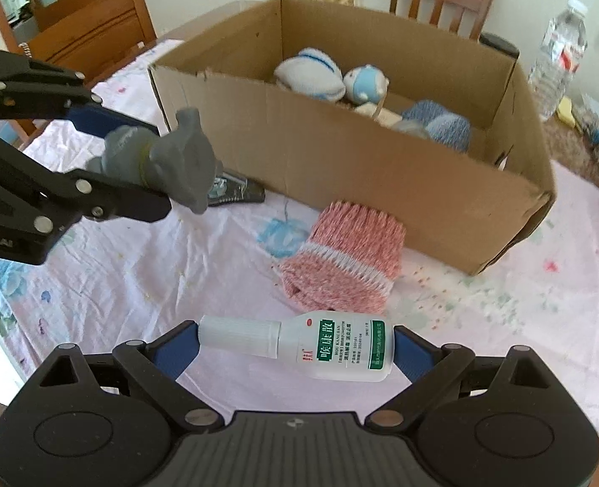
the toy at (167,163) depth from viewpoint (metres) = 0.12
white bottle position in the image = (306,344)
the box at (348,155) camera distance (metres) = 0.18
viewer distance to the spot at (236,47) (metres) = 0.27
